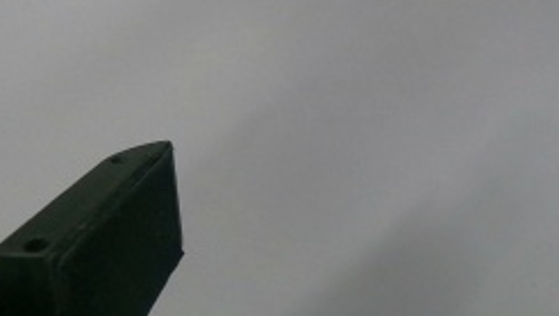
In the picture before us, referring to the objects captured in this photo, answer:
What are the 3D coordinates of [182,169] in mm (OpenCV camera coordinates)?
(-34, 4, 185)

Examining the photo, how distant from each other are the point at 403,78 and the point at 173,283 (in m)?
0.104

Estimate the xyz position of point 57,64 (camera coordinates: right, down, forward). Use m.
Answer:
(-0.099, -0.043, 0.235)

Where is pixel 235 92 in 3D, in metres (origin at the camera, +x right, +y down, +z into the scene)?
(-0.017, -0.026, 0.194)

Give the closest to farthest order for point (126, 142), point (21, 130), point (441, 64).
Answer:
point (441, 64) → point (126, 142) → point (21, 130)

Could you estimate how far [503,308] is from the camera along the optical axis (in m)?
0.128

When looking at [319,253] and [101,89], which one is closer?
[319,253]

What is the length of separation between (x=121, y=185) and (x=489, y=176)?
110mm

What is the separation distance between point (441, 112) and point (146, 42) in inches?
5.28

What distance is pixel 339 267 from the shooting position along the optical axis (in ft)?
0.488

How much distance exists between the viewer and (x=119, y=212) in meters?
0.078

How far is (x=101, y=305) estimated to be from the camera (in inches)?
2.92

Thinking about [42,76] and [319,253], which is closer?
[319,253]

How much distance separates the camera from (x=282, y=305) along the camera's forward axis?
149 mm

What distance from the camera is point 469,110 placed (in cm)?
15.8

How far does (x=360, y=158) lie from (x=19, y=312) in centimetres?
11.5

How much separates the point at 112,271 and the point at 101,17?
195 millimetres

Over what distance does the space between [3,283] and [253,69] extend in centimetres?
14.2

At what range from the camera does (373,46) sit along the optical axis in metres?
0.184

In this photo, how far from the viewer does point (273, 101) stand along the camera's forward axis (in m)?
0.186

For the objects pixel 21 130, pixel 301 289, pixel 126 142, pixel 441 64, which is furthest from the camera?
pixel 21 130

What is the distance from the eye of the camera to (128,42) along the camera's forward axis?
0.747 feet

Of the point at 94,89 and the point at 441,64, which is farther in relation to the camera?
the point at 94,89
